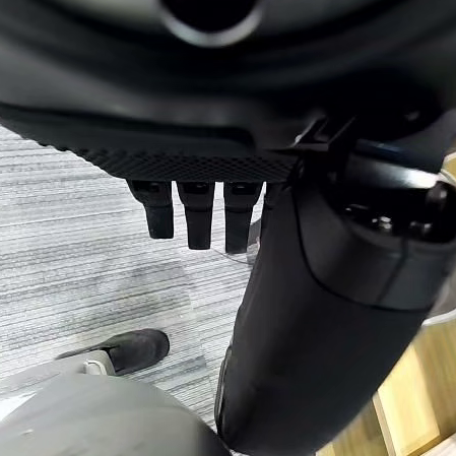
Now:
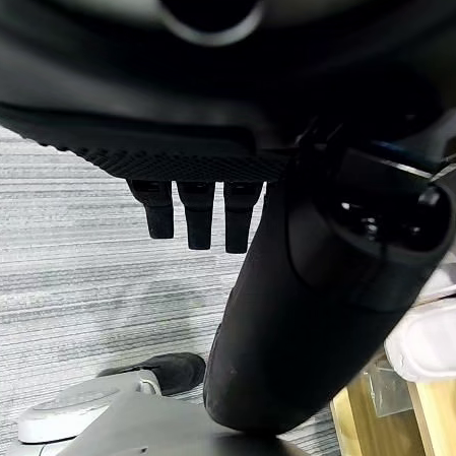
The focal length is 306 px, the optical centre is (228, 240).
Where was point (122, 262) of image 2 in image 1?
[70, 242]
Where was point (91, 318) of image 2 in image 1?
[42, 303]
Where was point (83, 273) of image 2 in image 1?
[27, 257]
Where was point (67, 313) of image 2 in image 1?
[14, 300]
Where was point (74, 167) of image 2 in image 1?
[4, 140]
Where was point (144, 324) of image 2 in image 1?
[100, 304]
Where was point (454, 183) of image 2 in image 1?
hidden
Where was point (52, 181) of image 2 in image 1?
out of view
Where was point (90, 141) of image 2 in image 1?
on the gripper
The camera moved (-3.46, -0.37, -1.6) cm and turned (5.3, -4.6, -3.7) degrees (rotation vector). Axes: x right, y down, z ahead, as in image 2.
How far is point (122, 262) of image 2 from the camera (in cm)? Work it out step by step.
In image 1: (70, 242)
Lens distortion: small
Without the rotation = (70, 242) rotated by (-5.3, 4.6, 3.7) degrees = (99, 261)
Shift in x = 99 − 122 = -23 px
Pixels from centre = 99 − 228 = -129 px
Depth = (focal length × move right − pixels from centre × move ahead) ÷ shift = (306 × (-3.46) − (-129) × (-1.6)) ÷ (-23) = (-1058.76 − 206.4) ÷ (-23) = -1265.16 ÷ (-23) = 55.0 cm
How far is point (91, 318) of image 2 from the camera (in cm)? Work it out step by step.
In image 1: (42, 303)
Lens distortion: small
Without the rotation = (42, 303) rotated by (-5.3, 4.6, 3.7) degrees = (66, 318)
Shift in x = 66 − 91 = -25 px
Pixels from centre = 66 − 228 = -162 px
Depth = (focal length × move right − pixels from centre × move ahead) ÷ shift = (306 × (-3.46) − (-162) × (-1.6)) ÷ (-25) = (-1058.76 − 259.2) ÷ (-25) = -1317.96 ÷ (-25) = 52.7 cm
